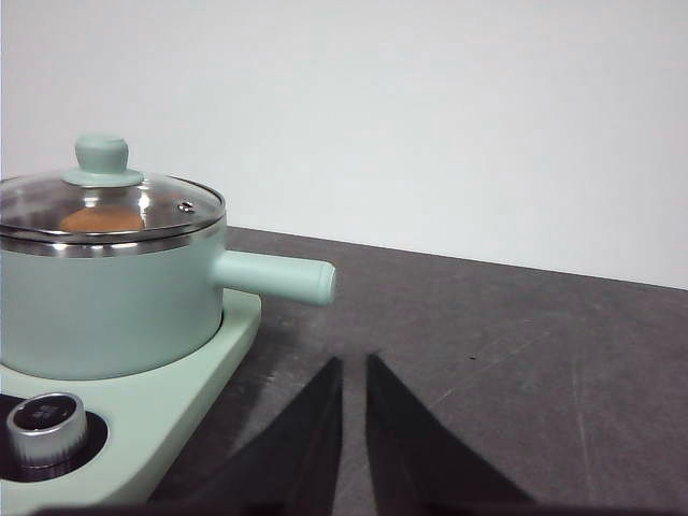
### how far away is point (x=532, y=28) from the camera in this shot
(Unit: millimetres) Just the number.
633

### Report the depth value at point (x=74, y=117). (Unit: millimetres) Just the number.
758

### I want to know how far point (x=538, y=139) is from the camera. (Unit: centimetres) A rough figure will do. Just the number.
67

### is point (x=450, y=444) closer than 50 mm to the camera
Nope

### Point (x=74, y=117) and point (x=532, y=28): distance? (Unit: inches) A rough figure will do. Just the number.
27

